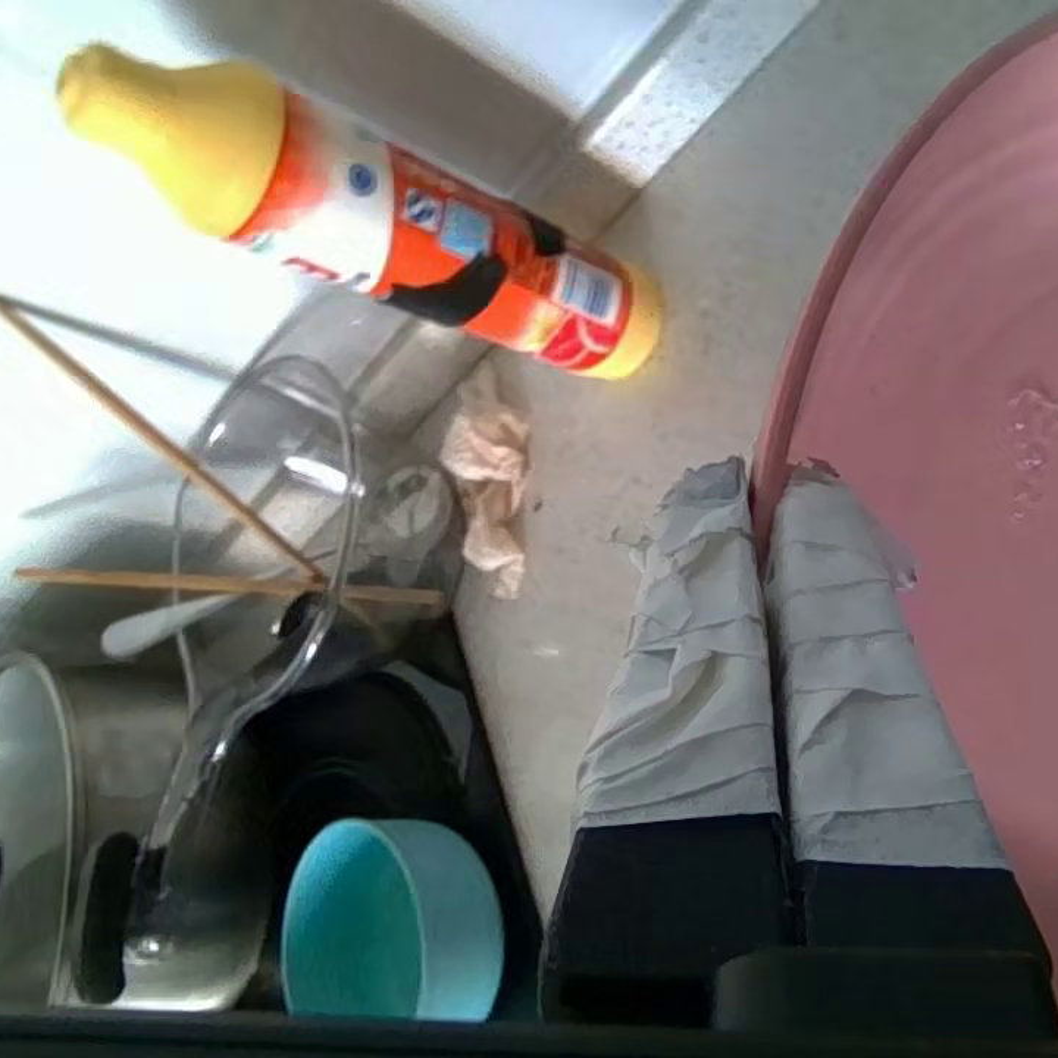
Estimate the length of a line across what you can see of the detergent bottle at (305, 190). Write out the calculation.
True size ≈ 24.3 cm
Endpoints: (62, 62), (641, 366)
Apparent size = √((641 − 62)² + (366 − 62)²) = 654 px
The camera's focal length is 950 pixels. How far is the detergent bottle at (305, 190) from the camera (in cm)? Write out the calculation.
Depth = focal length × true size ÷ apparent size = 950 × 24.3 ÷ 654 = 35.3 cm
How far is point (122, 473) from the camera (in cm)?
52.4
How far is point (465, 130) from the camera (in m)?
0.435
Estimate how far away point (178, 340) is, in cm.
46.9
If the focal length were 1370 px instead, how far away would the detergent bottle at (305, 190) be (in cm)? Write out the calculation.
Depth = focal length × true size ÷ apparent size = 1370 × 24.3 ÷ 654 = 50.9 cm
